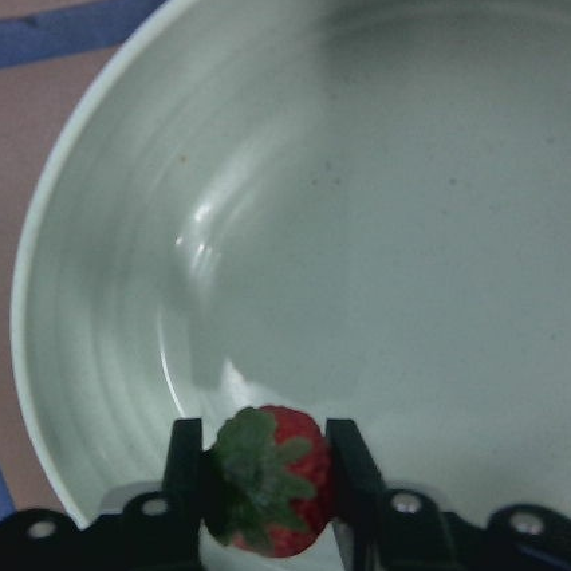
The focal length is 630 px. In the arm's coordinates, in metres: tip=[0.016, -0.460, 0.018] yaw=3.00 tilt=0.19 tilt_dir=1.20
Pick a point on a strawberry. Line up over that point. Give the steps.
Strawberry: pixel (268, 485)
Going straight down, the gripper lands at: (266, 457)
Gap right in the image ~ 0.000 m
Gap up in the image ~ 0.013 m, ignoring height (the point only appears below the landing spot because of the viewpoint)
Image right, in the arm's axes = (cos(yaw), sin(yaw)) = (cos(3.00), sin(3.00)) = (-0.990, 0.141)
Image up, in the arm's axes = (-sin(yaw), cos(yaw)) = (-0.141, -0.990)
Move = gap right * image right + gap up * image up = 0.000 * (-0.990, 0.141) + 0.013 * (-0.141, -0.990) = (-0.002, -0.013) m
Goal = tip + move = (0.016, -0.460) + (-0.002, -0.013) = (0.014, -0.473) m
Length of the move = sqrt((-0.002)**2 + (-0.013)**2) = 0.013 m
Lined up before moving (within 0.02 m)? 0.013 < 0.02, so yes
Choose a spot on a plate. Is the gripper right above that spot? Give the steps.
Plate: pixel (327, 201)
Going straight down, the gripper lands at: (266, 457)
Gap right in the image ~ 0.014 m
Gap up in the image ~ 0.063 m
Image right, in the arm's axes = (cos(yaw), sin(yaw)) = (cos(3.00), sin(3.00)) = (-0.990, 0.141)
Image up, in the arm's axes = (-sin(yaw), cos(yaw)) = (-0.141, -0.990)
Move = gap right * image right + gap up * image up = 0.014 * (-0.990, 0.141) + 0.063 * (-0.141, -0.990) = (-0.023, -0.060) m
Goal = tip + move = (0.016, -0.460) + (-0.023, -0.060) = (-0.007, -0.520) m
Length of the move = sqrt((-0.023)**2 + (-0.060)**2) = 0.064 m
Lined up (within 0.02 m)? 0.064 >= 0.02, so no
